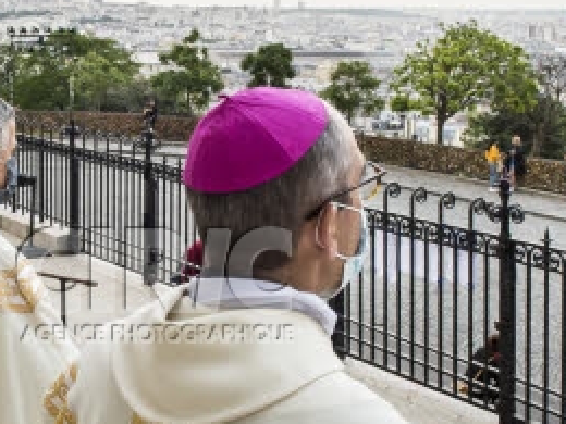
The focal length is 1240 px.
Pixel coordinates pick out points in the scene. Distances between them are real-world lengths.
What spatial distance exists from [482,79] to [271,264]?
260ft

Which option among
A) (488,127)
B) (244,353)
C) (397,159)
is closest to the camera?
(244,353)

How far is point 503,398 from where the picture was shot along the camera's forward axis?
840 centimetres

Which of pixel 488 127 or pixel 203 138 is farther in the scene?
pixel 488 127

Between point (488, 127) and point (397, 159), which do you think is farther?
point (488, 127)

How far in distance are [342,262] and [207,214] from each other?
0.23 meters

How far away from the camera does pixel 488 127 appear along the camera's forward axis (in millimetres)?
80799

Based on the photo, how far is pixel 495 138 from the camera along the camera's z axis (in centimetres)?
7990

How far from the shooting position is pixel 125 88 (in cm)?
7630

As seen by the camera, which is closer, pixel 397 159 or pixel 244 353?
pixel 244 353

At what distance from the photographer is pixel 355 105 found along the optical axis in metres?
81.1

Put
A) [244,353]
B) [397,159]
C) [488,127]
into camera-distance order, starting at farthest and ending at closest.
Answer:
[488,127], [397,159], [244,353]

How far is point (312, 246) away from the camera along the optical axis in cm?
188

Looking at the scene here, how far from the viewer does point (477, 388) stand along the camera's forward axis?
9.07 m

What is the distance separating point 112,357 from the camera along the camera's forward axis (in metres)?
2.01

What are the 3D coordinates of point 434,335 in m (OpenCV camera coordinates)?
(1.88, 1.56, 15.64)

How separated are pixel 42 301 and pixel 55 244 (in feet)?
36.6

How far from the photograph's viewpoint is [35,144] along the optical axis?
46.9ft

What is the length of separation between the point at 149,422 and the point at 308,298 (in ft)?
1.02

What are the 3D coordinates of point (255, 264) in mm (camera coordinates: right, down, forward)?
(-42, 79, 1871)

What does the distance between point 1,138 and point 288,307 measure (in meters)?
1.97

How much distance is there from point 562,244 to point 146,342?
27.6 meters

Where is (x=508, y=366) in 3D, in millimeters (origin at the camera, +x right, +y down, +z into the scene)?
(1471, 1021, 8269)
